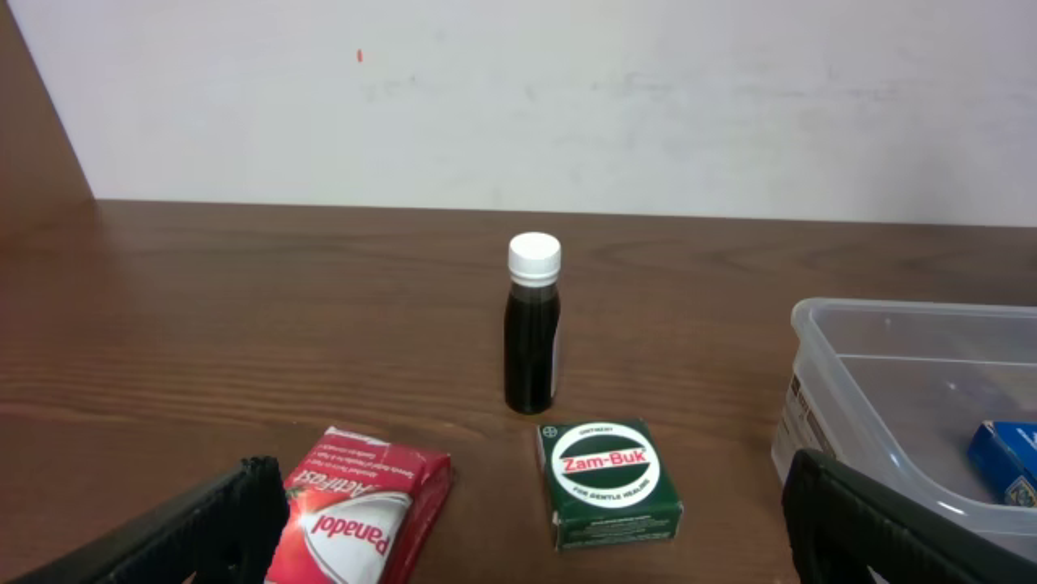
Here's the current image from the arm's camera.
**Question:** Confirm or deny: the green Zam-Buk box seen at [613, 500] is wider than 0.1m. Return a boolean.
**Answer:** false

